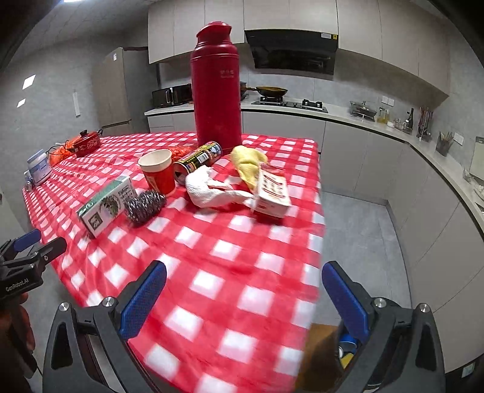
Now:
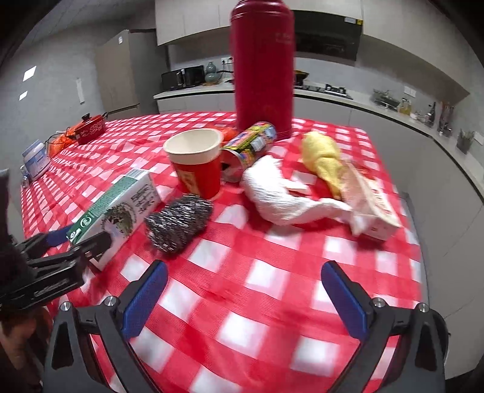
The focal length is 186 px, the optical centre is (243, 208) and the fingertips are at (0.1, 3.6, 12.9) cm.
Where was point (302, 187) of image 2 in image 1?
[226, 185]
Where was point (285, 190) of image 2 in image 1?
[207, 186]
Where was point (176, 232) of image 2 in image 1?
[141, 211]
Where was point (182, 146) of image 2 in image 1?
[149, 161]
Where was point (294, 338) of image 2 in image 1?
[196, 270]
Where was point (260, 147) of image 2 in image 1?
[204, 160]
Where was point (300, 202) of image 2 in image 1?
[212, 191]
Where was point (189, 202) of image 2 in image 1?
[149, 194]
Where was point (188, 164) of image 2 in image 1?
[151, 172]
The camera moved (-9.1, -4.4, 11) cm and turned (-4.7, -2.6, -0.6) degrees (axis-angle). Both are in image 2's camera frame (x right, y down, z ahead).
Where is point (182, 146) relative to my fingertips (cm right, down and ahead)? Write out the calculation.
Same point in image 1: (149, 161)
Lens distortion: too large to triangulate
Estimated depth ~ 21.3 cm
Right of the camera ~ -7.6 cm
Down from the camera ~ -7.7 cm
From the fingertips = (right, down, depth) - fingertips = (-7.6, -7.7, 21.3) - (0.1, 3.6, 12.9) = (-7.7, -11.3, 8.4) cm
Between the fingers? no
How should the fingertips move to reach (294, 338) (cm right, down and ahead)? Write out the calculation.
Same point in image 1: (196, 270)
Lens distortion: too large to triangulate
Estimated depth ~ 11.5 cm
Right of the camera ~ 3.9 cm
Down from the camera ~ 10.1 cm
From the fingertips = (right, down, depth) - fingertips = (3.9, 10.1, 11.5) - (0.1, 3.6, 12.9) = (3.8, 6.5, -1.4) cm
Between the fingers? no
